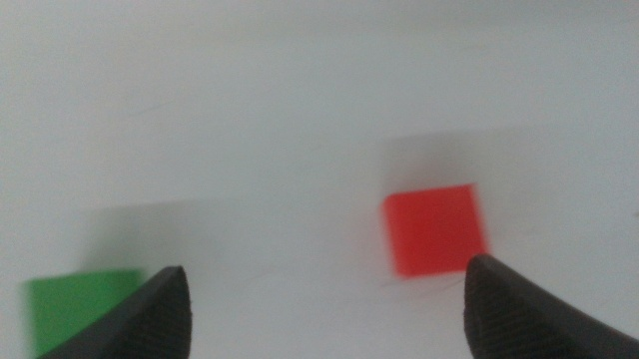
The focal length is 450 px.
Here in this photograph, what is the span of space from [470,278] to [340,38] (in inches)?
10.03

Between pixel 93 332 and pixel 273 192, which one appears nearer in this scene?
pixel 93 332

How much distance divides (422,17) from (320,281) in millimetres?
205

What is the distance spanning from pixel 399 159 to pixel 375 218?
0.045 m

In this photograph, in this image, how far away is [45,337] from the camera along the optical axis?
0.814 ft

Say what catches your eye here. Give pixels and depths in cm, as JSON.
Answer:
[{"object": "green cube", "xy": [81, 303], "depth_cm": 25.1}, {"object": "red cube", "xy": [434, 229], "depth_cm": 24.9}]

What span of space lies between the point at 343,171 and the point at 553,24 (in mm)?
187

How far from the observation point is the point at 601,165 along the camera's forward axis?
1.002 feet

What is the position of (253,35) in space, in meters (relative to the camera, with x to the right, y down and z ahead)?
(-0.053, -0.108, 0.334)

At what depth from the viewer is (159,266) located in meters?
0.302

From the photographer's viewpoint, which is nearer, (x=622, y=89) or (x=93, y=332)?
(x=93, y=332)

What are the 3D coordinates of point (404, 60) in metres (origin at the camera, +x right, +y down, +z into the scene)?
(0.058, -0.088, 0.327)

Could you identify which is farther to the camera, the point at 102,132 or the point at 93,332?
the point at 102,132

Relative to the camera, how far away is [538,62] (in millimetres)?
323

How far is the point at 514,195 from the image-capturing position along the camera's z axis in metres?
0.304

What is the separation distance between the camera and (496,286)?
0.100 meters

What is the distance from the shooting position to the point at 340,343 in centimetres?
28.8

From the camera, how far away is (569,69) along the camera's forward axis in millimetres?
321
